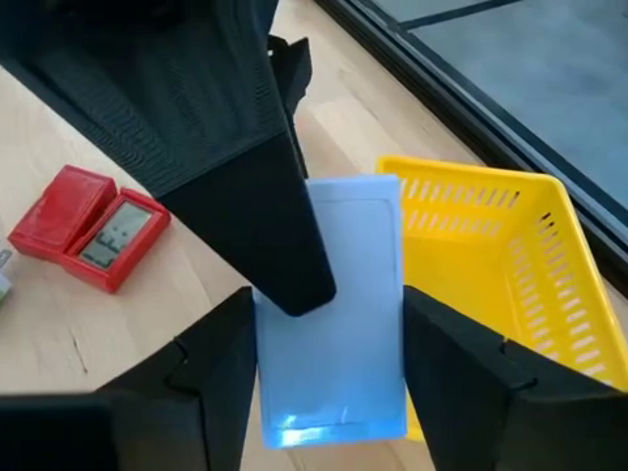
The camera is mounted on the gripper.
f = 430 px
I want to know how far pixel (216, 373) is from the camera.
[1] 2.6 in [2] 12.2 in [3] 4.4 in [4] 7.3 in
1

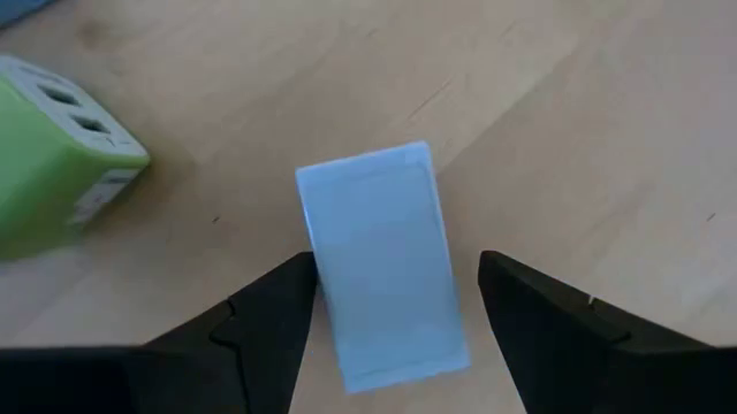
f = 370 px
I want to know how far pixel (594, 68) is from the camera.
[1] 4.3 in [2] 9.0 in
1

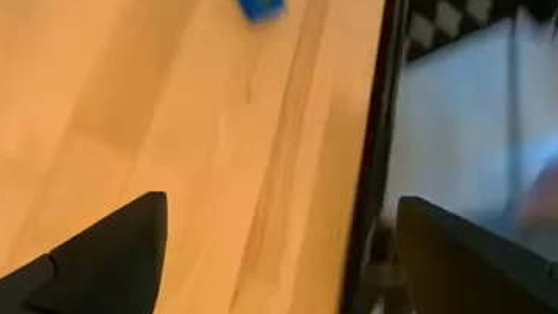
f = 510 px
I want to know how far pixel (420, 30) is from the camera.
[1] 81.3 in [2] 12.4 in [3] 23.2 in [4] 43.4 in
3

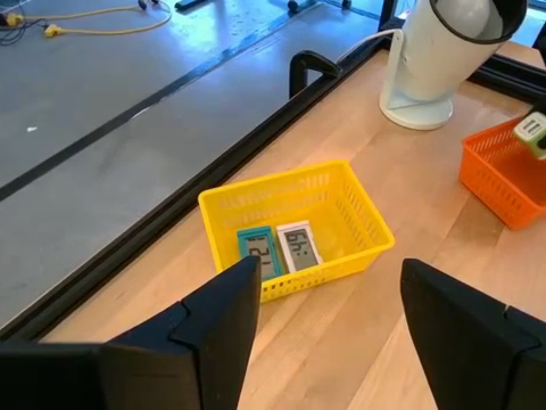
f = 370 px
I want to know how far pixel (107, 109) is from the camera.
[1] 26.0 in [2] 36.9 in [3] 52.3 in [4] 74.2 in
4

